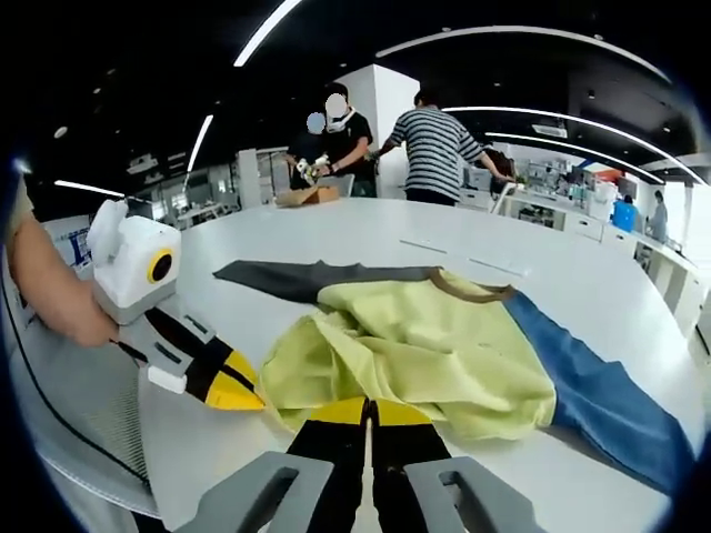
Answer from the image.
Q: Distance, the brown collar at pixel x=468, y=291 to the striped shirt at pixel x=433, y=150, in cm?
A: About 127.6 centimetres.
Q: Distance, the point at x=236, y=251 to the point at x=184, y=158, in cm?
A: About 585.8 centimetres.
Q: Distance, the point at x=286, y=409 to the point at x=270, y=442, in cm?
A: About 3.2 centimetres.
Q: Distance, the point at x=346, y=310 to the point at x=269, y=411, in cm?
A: About 14.4 centimetres.
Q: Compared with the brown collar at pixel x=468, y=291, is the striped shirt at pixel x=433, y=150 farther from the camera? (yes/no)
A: Yes.
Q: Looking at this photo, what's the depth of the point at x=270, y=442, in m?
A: About 0.140 metres.
